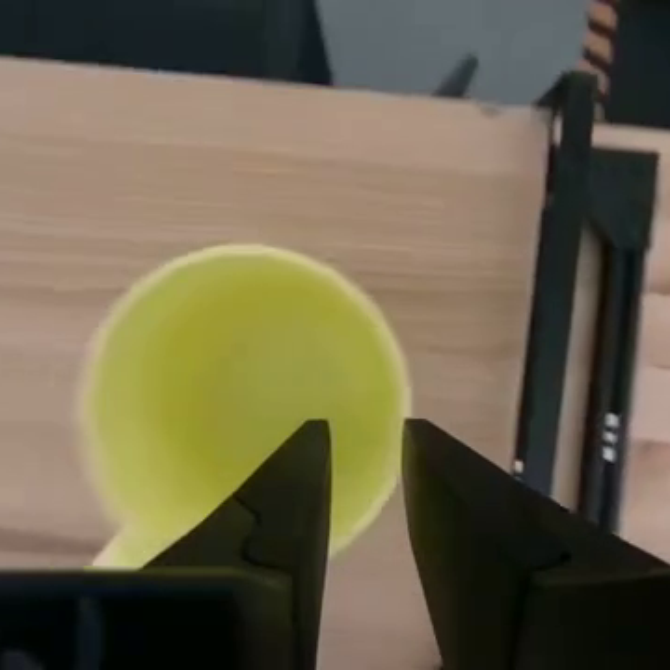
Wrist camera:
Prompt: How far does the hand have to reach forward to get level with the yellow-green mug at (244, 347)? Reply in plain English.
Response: Approximately 69 millimetres.

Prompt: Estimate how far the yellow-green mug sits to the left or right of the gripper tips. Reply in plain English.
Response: 32 millimetres left to line up with the yellow-green mug.

